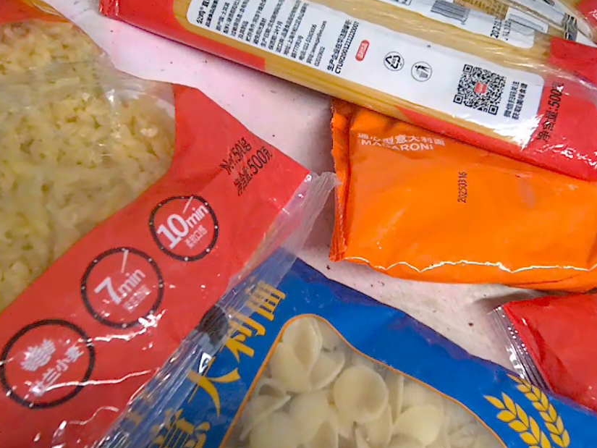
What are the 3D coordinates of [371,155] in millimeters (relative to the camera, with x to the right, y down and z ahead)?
(37, -31, 239)

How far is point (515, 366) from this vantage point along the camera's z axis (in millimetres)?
243

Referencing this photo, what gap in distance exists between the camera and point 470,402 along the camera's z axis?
18.7 centimetres

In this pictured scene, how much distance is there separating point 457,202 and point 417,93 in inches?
2.35

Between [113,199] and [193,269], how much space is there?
37mm

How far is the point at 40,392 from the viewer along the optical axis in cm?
13.4

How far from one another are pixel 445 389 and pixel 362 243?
0.065 m

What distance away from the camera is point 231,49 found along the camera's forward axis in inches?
10.60

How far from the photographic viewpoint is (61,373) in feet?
0.449

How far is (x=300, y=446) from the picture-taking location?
165 millimetres

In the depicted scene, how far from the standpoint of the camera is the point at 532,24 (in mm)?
296

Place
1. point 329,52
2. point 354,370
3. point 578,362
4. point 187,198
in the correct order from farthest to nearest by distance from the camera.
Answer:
point 329,52 → point 578,362 → point 354,370 → point 187,198

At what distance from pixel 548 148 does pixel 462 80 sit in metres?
0.055

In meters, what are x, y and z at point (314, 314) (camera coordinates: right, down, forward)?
(0.007, 0.034, 0.190)

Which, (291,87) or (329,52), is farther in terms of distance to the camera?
(291,87)

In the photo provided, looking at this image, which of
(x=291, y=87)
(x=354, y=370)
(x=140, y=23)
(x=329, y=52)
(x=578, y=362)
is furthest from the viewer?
(x=291, y=87)

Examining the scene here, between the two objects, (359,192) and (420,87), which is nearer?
(359,192)

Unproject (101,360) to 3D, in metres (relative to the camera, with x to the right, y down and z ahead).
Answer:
(-0.055, 0.036, 0.141)

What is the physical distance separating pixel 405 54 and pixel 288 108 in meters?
0.076

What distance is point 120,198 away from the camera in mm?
170

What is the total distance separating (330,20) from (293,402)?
0.611ft

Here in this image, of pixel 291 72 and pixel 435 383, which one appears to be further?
pixel 291 72

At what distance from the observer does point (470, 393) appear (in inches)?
7.46
